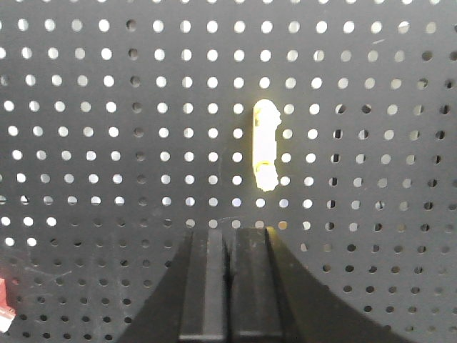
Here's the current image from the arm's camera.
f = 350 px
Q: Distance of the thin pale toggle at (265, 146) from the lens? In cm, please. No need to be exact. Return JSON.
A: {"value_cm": 21}
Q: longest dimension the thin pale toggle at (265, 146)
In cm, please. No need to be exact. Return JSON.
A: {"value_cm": 6}
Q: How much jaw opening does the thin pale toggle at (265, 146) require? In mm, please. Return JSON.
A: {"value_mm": 16}
